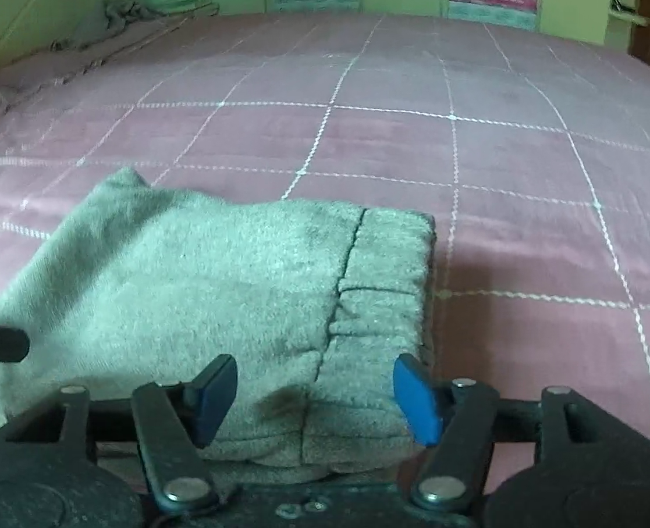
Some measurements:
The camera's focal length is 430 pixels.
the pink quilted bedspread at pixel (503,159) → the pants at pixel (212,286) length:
12.9 inches.
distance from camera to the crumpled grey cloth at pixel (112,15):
41.6 inches.
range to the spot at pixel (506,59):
28.1 inches.
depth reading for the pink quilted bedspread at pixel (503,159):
16.2 inches.
